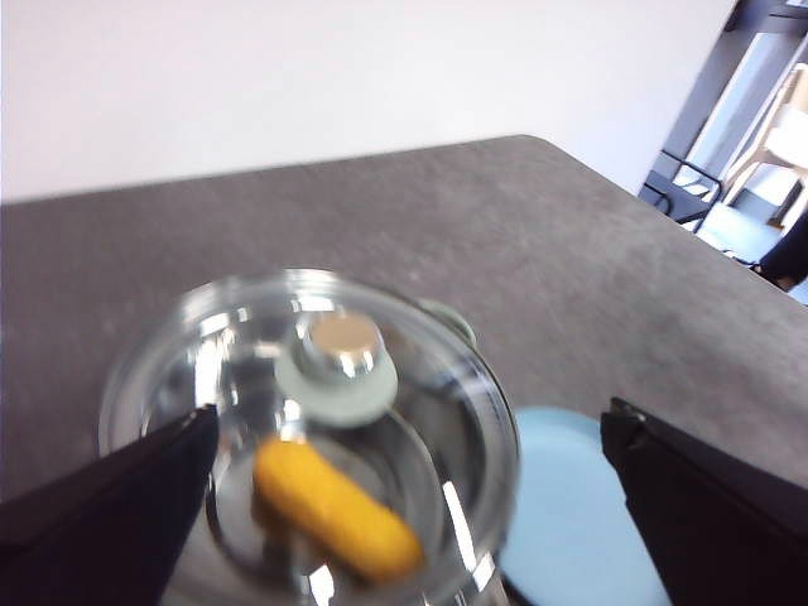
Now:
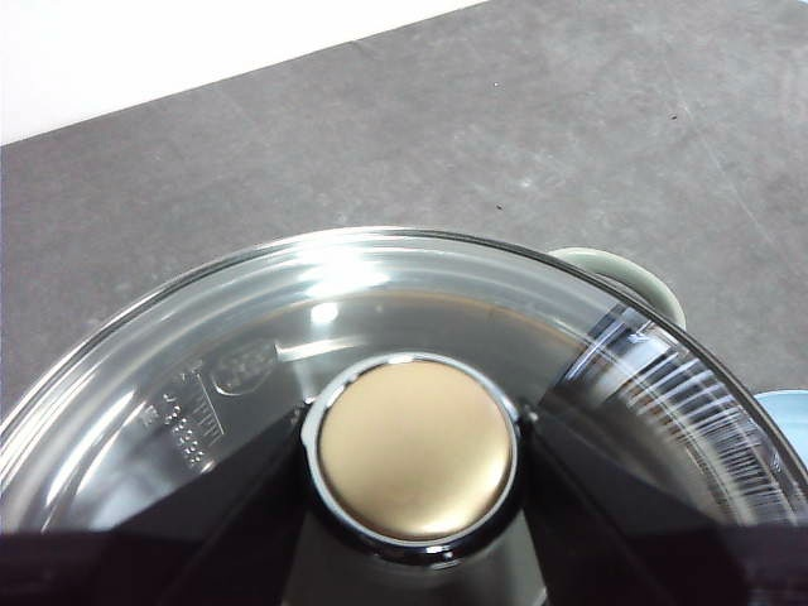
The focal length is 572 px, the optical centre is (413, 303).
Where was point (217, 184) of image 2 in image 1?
[199, 248]
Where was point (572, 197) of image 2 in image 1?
[443, 289]
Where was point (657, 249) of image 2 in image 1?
[491, 327]
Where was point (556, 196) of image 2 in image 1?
[433, 286]
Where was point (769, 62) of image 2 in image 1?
[584, 221]
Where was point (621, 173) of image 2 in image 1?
[477, 278]
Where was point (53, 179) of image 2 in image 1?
[74, 228]
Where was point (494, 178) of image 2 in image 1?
[393, 270]
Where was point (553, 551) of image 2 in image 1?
on the gripper
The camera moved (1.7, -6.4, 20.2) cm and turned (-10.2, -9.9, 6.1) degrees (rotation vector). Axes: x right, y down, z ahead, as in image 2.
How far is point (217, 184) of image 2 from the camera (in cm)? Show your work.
Match in image 1: (199, 248)
Lens distortion: small
Without the rotation = (199, 248) rotated by (10.2, 9.9, -6.1) degrees = (292, 165)
Parallax in x = 292 - 217 = 75 px
Pixels from centre = 292 - 413 = -121 px
Depth = (focal length × move right - pixels from centre × move ahead) / parallax = (572 × 1.7 - (-121) × 20.2) / 75 = (972.4 - (-2444.2)) / 75 = 3416.6 / 75 = 45.6 cm
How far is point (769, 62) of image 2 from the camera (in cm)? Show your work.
Match in image 1: (584, 221)
Lens distortion: small
Without the rotation = (584, 221) rotated by (10.2, 9.9, -6.1) degrees = (693, 77)
Parallax in x = 693 - 769 = -76 px
Pixels from centre = 693 - 413 = 280 px
Depth = (focal length × move right - pixels from centre × move ahead) / parallax = (572 × 1.7 - 280 × 20.2) / (-76) = (972.4 - 5656) / (-76) = -4683.6 / (-76) = 61.6 cm
